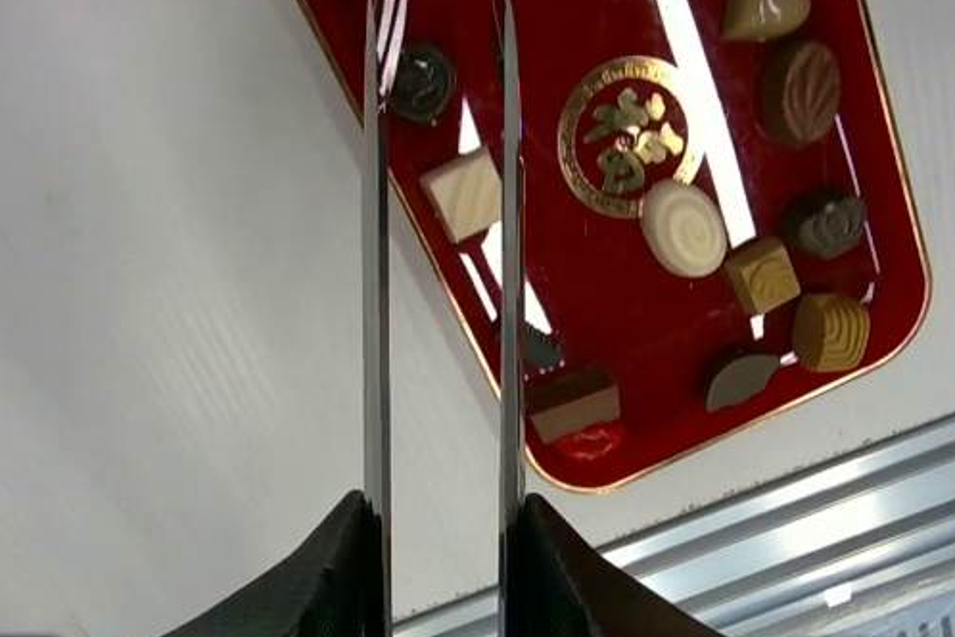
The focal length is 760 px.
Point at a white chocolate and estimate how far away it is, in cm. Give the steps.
Pixel: (681, 223)
Edges: (661, 183), (707, 274)
Span in the image = √((707 - 661)² + (274 - 183)²) = 102 px
Actual span ≈ 3.8 cm
Distance from the camera = focal length × actual span / span in the image = 760 × 3.8 / 102 = 28.3 cm
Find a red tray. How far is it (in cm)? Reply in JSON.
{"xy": [656, 329], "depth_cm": 30.0}
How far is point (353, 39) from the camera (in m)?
0.25
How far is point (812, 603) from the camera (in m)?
0.36
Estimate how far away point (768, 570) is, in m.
0.35
